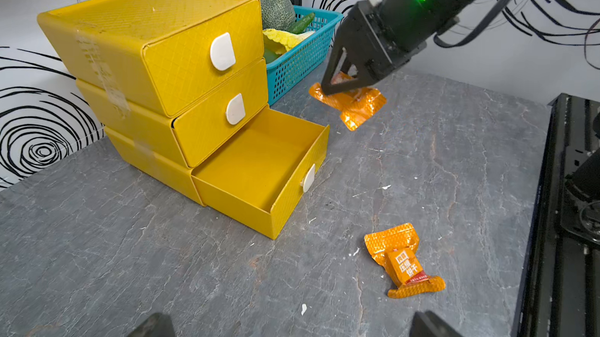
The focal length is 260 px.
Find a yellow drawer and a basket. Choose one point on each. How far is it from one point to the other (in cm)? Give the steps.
Yellow drawer: pixel (138, 40), depth ≈ 24.4 cm
Basket: pixel (286, 72), depth ≈ 55.6 cm
Offset in the image plane ≈ 16.4 cm
Depth offset = 55.6 - 24.4 = 31.2 cm
Distance = √(offset in the image plane² + depth offset²) = √(16.4² + 31.2²) = 35.2 cm
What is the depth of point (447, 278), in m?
0.314
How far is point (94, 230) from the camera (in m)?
0.377
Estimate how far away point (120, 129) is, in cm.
37.7
